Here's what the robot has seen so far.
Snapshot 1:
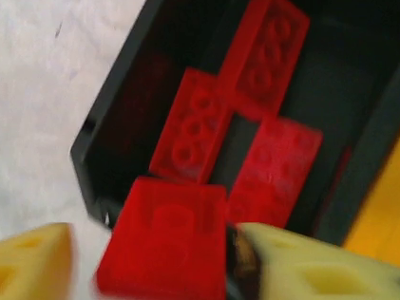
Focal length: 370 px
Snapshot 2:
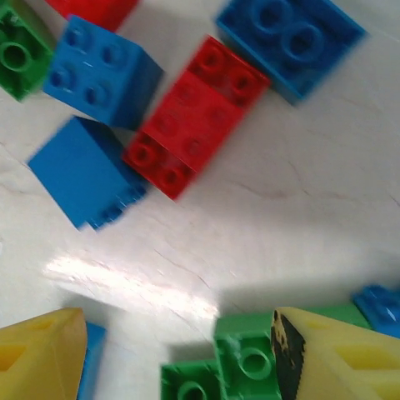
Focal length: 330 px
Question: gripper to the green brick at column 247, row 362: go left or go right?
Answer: Right

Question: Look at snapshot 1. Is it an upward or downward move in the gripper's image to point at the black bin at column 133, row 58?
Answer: Up

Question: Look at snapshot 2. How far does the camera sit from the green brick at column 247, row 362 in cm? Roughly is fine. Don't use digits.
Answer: Fourteen centimetres

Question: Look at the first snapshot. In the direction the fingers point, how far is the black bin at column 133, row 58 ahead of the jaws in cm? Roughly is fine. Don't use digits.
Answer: Ten centimetres

